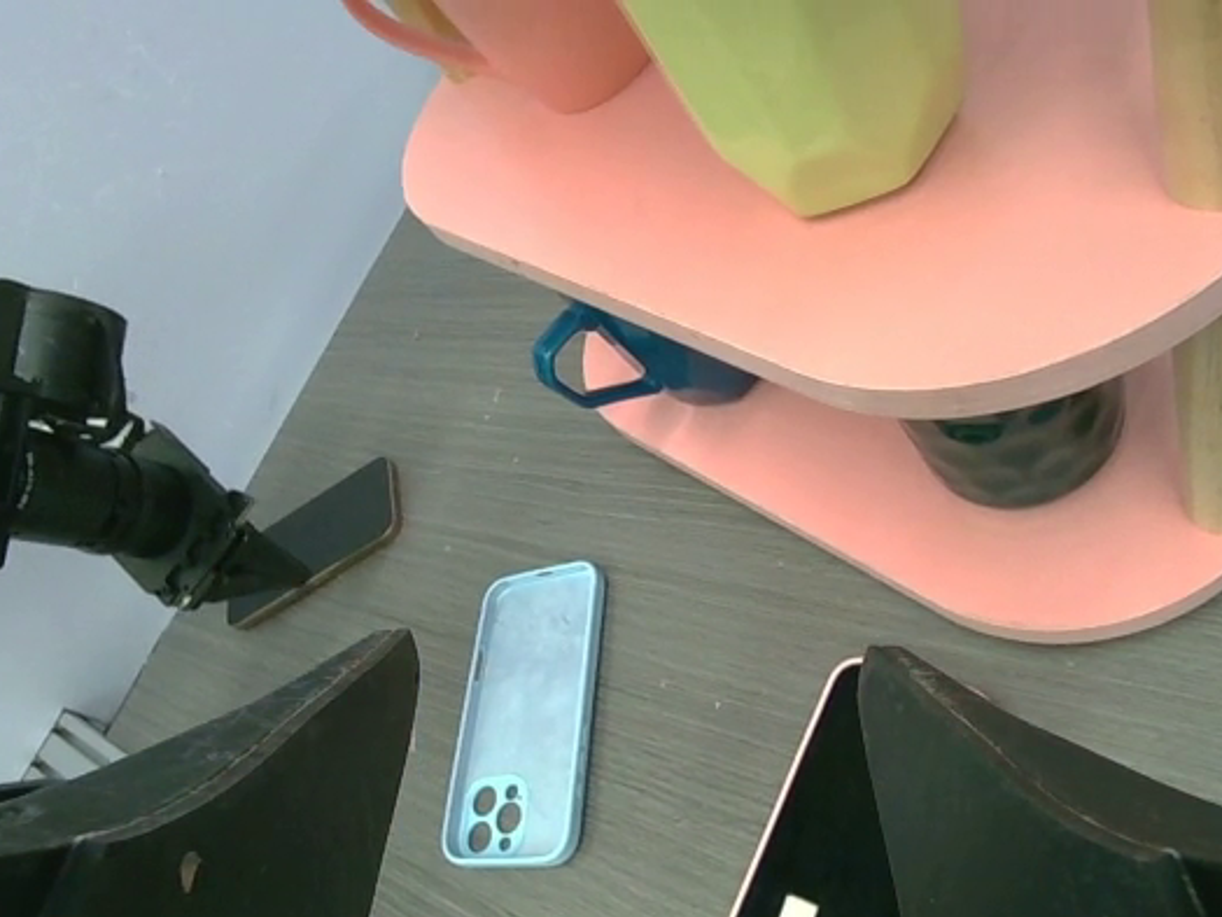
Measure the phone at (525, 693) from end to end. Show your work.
Physical size ≈ 16.6 cm
Opposite edges: (508, 865), (538, 571)
Size in pixels = sqrt((538 - 508)^2 + (865 - 571)^2) = 296 px
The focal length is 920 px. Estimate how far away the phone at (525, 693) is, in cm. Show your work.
Distance = focal length * physical size / size in pixels = 920 * 16.6 / 296 = 51.6 cm
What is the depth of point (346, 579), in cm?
63.5
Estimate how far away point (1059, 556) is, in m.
0.361
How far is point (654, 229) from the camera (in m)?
0.313
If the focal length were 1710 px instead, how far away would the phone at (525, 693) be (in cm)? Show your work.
Distance = focal length * physical size / size in pixels = 1710 * 16.6 / 296 = 95.9 cm
